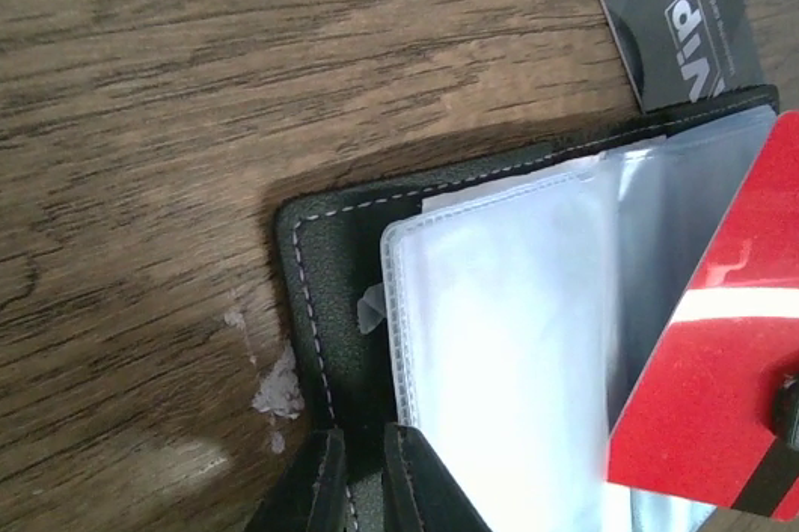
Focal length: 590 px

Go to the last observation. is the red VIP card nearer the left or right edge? right
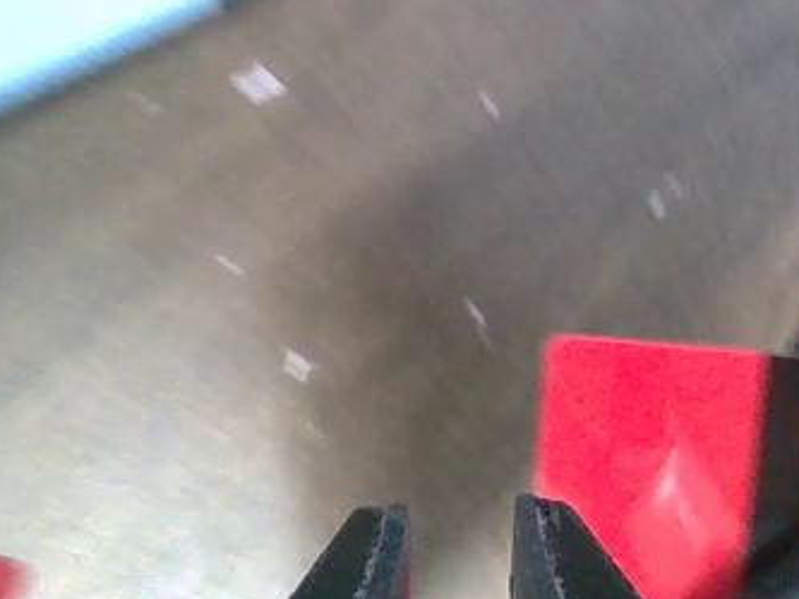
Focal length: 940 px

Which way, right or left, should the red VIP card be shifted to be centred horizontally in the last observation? left
